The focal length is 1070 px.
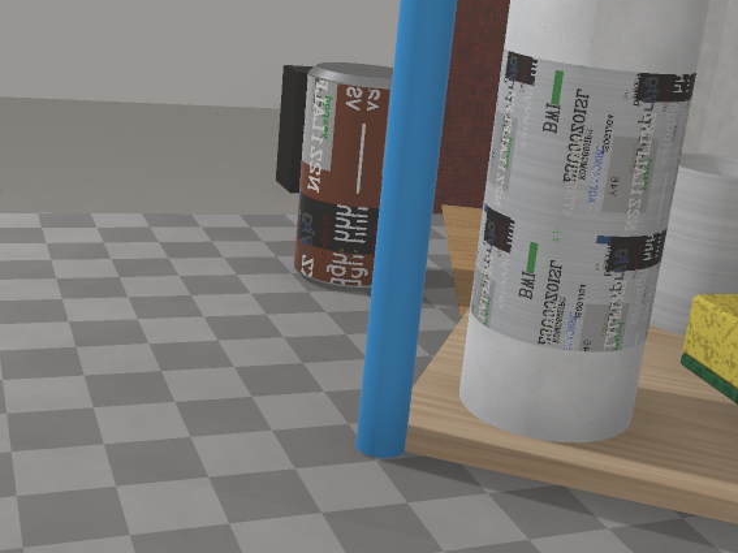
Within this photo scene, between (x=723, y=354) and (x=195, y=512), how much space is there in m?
0.260

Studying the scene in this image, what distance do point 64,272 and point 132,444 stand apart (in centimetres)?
21.0

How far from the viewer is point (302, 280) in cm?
62.3

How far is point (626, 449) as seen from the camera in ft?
1.405

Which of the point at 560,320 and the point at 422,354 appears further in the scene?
the point at 422,354

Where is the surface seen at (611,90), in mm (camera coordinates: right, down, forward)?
(88, -68, 386)

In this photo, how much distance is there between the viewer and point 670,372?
0.514m

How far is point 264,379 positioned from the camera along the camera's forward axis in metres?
0.484

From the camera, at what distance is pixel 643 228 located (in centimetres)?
40.8

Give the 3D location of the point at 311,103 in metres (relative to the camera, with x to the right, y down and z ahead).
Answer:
(-0.032, -0.096, 0.593)

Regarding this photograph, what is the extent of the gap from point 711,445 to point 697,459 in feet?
0.059

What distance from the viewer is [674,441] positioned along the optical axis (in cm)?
43.9

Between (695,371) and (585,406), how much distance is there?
0.114 meters

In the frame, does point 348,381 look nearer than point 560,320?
No

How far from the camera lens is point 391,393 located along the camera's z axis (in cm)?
41.1

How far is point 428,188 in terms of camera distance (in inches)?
15.30

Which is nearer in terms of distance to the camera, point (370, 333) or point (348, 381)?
point (370, 333)
